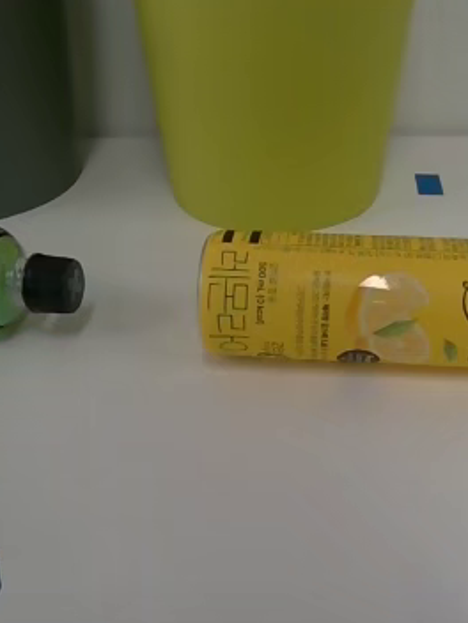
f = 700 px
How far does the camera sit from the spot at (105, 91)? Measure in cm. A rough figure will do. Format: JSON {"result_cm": 62}
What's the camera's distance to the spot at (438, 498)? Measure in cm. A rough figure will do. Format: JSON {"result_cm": 29}
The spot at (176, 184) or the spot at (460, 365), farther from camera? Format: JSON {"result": "spot at (176, 184)"}
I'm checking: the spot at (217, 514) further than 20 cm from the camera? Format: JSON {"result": true}
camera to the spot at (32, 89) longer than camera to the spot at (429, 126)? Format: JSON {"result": false}
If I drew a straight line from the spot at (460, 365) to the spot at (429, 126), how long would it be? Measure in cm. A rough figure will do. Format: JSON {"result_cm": 35}
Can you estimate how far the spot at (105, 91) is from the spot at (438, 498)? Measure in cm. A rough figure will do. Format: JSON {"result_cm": 47}
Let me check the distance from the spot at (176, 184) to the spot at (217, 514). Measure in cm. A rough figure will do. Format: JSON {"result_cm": 29}
